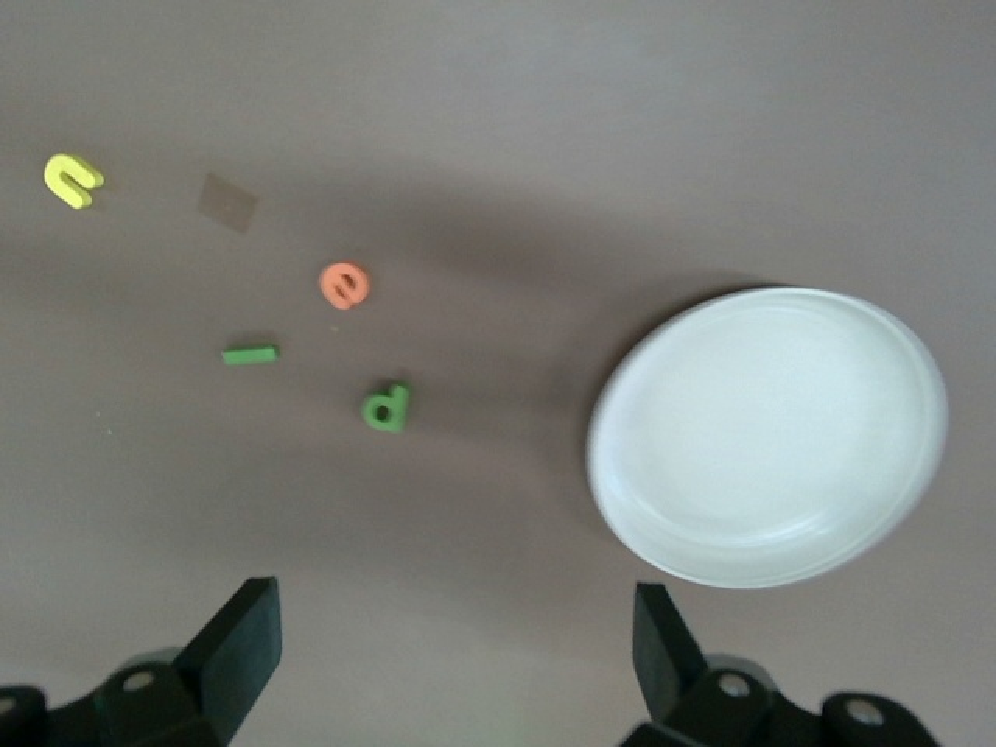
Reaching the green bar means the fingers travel 5.8 inches to the left, 1.9 inches up and 8.2 inches forward.
